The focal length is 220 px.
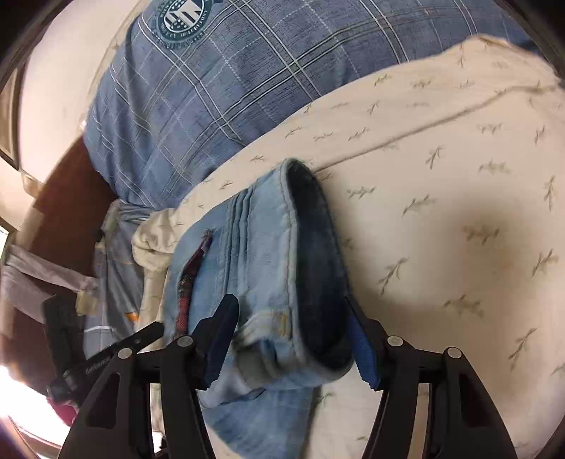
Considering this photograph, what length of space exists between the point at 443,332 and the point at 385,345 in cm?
5.5

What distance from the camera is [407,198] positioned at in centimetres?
13.8

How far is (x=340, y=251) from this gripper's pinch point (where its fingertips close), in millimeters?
60

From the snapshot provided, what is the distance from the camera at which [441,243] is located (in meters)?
0.112

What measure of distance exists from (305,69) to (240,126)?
5.73 inches

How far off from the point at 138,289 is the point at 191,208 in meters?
0.224

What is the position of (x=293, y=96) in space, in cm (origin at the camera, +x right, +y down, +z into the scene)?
(1.2, -22.5, 28.2)

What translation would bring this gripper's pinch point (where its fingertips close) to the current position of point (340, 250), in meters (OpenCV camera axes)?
(0.041, -0.031, 0.033)

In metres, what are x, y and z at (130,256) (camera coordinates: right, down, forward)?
(-0.384, 0.034, 0.444)

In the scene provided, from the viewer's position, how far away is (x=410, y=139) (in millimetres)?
150

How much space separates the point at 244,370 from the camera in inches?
4.07

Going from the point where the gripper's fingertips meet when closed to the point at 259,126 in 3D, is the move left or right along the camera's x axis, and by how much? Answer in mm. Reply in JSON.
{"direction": "left", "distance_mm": 45}

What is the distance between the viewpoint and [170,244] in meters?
0.397

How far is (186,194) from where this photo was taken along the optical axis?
0.442 metres

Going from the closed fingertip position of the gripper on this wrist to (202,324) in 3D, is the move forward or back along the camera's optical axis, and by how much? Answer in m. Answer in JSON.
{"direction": "back", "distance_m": 0.040}

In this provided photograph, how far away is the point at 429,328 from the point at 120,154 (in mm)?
651

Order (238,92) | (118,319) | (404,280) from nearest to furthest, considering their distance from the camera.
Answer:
(404,280)
(238,92)
(118,319)

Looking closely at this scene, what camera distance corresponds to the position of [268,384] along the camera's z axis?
0.100 metres

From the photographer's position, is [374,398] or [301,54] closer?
[374,398]

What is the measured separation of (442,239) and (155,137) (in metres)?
0.510

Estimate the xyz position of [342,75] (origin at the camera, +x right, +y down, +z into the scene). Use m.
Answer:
(0.083, -0.245, 0.244)

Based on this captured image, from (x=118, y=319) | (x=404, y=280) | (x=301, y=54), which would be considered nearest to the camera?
(x=404, y=280)

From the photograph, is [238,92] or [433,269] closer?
[433,269]

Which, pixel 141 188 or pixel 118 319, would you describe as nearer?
pixel 118 319

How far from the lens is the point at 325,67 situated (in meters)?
0.241

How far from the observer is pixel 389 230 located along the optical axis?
140 millimetres
